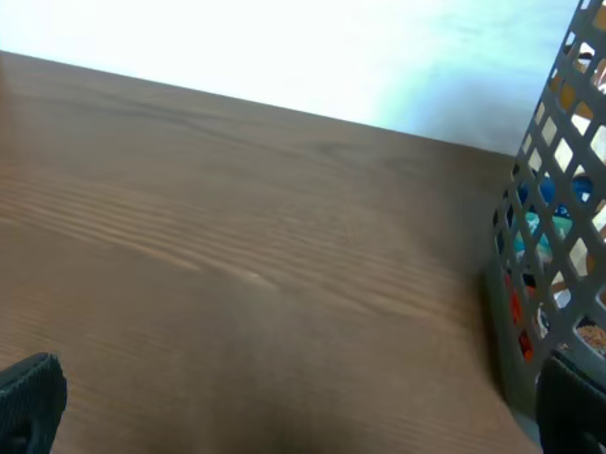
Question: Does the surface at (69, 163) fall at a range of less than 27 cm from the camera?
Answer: Nope

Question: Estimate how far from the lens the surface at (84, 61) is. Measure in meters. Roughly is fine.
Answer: About 0.61 m

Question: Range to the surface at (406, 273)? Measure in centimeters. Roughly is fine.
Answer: About 37 cm

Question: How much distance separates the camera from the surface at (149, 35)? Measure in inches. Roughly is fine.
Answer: About 23 in

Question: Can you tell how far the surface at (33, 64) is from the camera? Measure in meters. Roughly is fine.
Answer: About 0.59 m

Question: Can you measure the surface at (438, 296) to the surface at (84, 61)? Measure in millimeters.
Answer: About 597 mm

